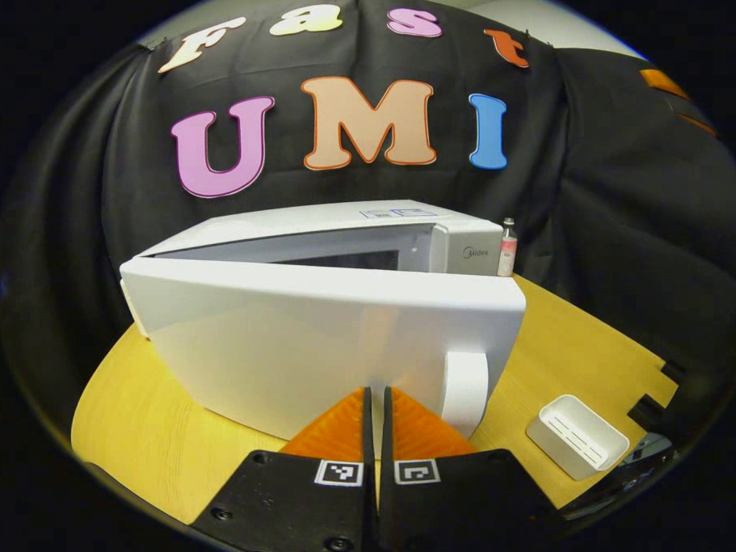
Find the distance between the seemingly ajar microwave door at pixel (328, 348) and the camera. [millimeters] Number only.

136

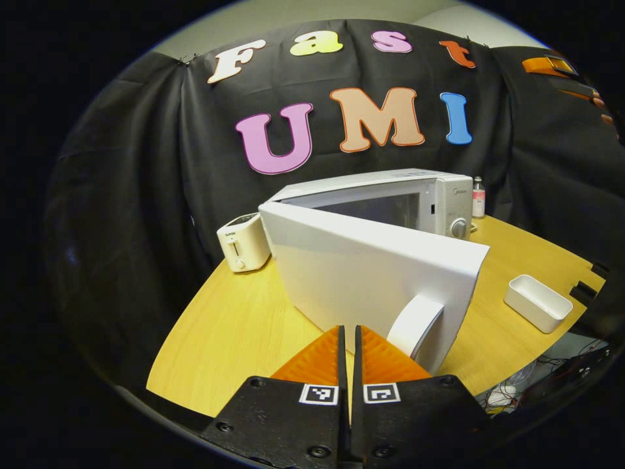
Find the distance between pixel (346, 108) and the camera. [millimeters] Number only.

636

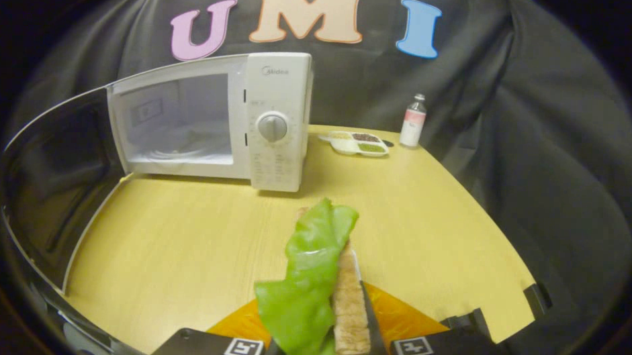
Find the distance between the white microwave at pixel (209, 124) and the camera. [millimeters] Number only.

359

